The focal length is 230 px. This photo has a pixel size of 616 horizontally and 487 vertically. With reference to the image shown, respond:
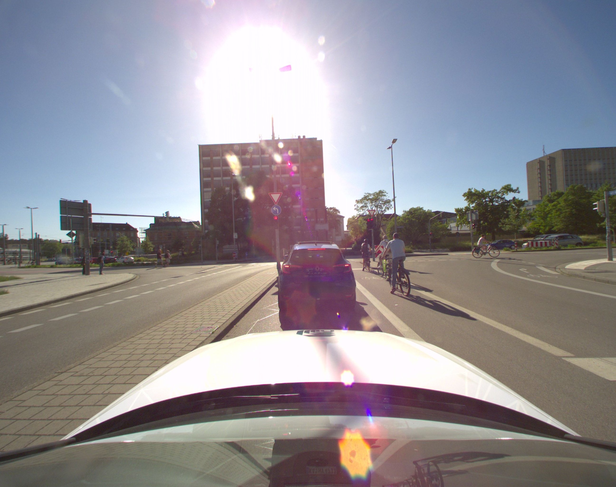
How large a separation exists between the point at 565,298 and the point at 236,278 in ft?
37.3

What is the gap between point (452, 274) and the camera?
10.4 meters

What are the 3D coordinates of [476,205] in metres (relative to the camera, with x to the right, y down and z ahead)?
(31.70, -7.00, 44.43)

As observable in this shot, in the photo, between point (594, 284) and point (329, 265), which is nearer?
point (329, 265)

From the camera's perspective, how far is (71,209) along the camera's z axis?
61.6ft

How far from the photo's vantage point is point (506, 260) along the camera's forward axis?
46.4 feet

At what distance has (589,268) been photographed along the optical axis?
398 inches

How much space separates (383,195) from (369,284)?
60.9 metres

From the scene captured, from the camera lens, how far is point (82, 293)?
902 centimetres

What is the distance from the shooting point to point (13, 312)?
6509 millimetres

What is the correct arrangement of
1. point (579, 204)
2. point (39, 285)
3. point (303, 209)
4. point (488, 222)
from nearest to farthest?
1. point (39, 285)
2. point (488, 222)
3. point (579, 204)
4. point (303, 209)

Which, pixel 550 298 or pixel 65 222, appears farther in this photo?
pixel 65 222

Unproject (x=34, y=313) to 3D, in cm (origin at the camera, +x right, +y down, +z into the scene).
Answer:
(-778, 197, 644)

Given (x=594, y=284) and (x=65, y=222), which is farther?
(x=65, y=222)

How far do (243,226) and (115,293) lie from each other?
1625 inches

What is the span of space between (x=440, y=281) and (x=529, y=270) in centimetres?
585

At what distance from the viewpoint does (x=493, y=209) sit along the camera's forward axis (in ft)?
139

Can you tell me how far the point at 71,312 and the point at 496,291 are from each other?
39.5 ft

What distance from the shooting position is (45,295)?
911cm

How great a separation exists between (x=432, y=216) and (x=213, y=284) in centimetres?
4105

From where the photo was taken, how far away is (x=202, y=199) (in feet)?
260

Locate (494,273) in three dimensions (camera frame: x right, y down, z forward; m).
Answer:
(8.09, 1.39, 10.25)

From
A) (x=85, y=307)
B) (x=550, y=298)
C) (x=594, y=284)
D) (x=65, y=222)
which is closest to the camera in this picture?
(x=550, y=298)
